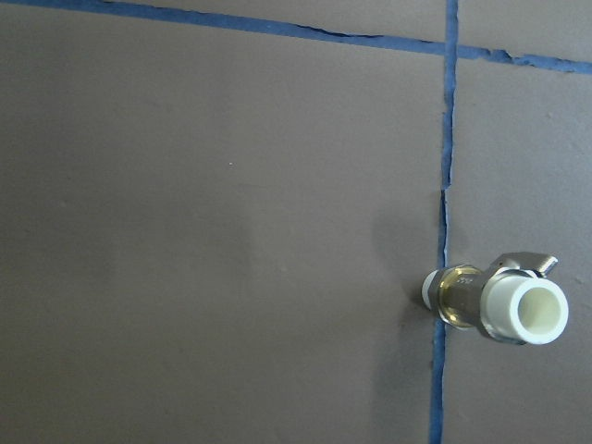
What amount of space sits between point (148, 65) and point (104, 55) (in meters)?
0.029

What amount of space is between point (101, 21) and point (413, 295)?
0.286 metres

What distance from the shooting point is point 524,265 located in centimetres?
24.2

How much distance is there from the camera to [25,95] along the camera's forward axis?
0.925ft

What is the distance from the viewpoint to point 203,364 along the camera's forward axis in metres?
0.285

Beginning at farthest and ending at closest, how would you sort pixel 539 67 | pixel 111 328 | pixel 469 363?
pixel 539 67
pixel 469 363
pixel 111 328

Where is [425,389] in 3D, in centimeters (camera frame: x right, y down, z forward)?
(9.0, 11.6, 30.2)

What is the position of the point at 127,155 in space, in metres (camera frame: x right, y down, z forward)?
(-0.113, -0.046, 0.288)

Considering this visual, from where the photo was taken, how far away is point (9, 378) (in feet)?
0.886

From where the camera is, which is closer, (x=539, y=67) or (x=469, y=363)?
(x=469, y=363)

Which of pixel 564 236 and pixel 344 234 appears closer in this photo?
pixel 344 234

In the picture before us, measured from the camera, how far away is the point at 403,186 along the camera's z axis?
309mm

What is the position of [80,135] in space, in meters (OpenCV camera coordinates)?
(-0.143, -0.059, 0.285)

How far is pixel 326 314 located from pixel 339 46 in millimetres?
191

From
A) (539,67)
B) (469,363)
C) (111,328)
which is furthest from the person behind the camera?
(539,67)

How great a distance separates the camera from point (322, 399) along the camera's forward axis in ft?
0.960

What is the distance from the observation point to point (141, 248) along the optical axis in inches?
11.22

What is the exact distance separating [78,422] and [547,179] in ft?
1.207

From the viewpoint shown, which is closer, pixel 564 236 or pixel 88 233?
pixel 88 233

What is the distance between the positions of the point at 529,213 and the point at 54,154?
13.25 inches

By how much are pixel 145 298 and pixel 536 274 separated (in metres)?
0.237

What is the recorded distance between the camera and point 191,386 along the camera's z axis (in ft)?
0.928

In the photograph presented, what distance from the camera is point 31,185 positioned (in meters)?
0.279
